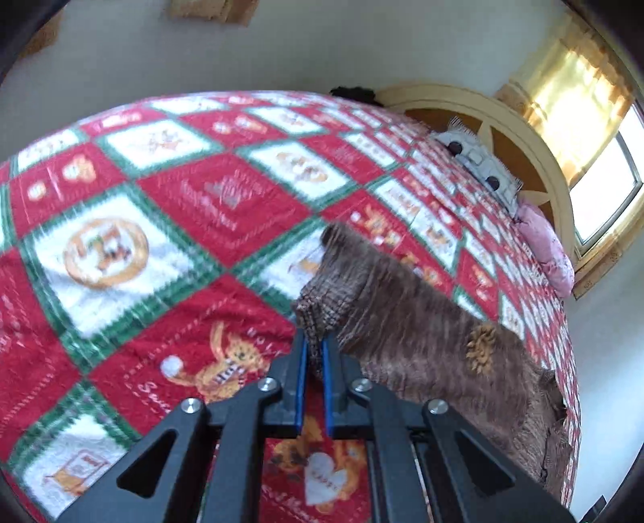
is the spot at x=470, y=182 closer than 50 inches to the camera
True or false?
true
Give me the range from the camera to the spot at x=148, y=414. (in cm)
about 6.9 centimeters
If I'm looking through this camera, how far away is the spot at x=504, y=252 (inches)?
about 19.0 inches
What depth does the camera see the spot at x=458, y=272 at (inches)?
about 10.2 inches
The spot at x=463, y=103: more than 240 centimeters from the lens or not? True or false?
false
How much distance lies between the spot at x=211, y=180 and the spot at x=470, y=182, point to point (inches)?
about 38.8 inches
